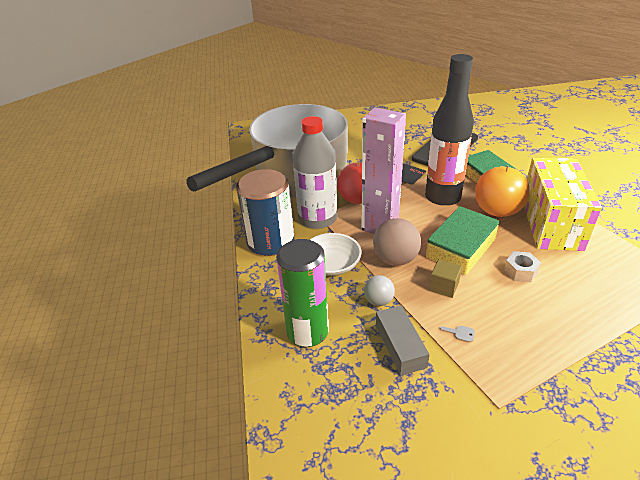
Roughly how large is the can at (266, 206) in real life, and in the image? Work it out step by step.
Real span: about 12.4 cm
Edge pixels: (260, 170), (274, 254)
Apparent span = sqrt((274 - 260)^2 + (254 - 170)^2) = 85 px
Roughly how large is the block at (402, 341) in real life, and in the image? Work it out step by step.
Real span: about 8.1 cm
Edge pixels: (387, 309), (417, 370)
Apparent span = sqrt((417 - 387)^2 + (370 - 309)^2) = 68 px
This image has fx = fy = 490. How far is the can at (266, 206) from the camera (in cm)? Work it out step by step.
Depth = focal length * real span / apparent span = 490 * 12.4 / 85 = 71.5 cm
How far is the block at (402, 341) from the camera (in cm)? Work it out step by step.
Depth = focal length * real span / apparent span = 490 * 8.1 / 68 = 58.4 cm
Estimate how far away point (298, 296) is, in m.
0.544
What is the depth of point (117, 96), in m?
3.524
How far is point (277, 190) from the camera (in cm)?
67.6
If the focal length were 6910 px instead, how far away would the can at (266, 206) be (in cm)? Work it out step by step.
Depth = focal length * real span / apparent span = 6910 * 12.4 / 85 = 1008.0 cm
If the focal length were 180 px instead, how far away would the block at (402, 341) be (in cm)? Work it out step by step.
Depth = focal length * real span / apparent span = 180 * 8.1 / 68 = 21.4 cm
